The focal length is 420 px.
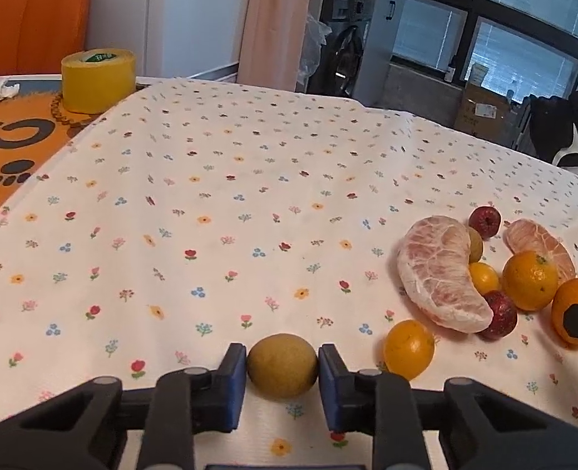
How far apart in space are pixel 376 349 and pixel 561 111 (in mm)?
1191

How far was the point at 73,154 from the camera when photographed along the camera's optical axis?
270mm

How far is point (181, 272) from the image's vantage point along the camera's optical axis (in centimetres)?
20.9

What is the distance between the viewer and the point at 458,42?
2375mm

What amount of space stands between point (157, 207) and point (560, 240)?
0.318 meters

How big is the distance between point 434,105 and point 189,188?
2.636 m

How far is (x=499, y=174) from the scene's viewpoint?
1.332 ft

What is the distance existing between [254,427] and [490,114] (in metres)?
2.475

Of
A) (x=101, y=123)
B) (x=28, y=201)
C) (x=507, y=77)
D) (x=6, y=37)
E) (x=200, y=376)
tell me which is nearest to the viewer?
(x=200, y=376)

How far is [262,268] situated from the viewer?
220 millimetres

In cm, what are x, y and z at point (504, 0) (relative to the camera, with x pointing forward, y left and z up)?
(207.7, -136.8, 151.6)

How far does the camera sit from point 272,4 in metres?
1.031

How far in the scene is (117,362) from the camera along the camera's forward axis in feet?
0.509

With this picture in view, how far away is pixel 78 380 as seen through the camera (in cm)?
14.6

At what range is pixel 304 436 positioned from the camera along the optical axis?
14.8 cm

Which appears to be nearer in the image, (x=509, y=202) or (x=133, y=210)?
(x=133, y=210)

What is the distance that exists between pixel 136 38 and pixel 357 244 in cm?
81.1

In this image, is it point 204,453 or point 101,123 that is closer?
point 204,453

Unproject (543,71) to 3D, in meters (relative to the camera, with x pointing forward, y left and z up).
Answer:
(2.196, -1.666, 1.093)

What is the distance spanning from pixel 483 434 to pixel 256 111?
0.386 m

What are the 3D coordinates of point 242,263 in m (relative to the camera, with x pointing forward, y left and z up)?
(0.220, 0.025, -0.015)

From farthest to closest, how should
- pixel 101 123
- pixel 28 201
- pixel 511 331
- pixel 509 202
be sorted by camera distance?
1. pixel 509 202
2. pixel 101 123
3. pixel 28 201
4. pixel 511 331

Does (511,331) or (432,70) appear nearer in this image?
(511,331)
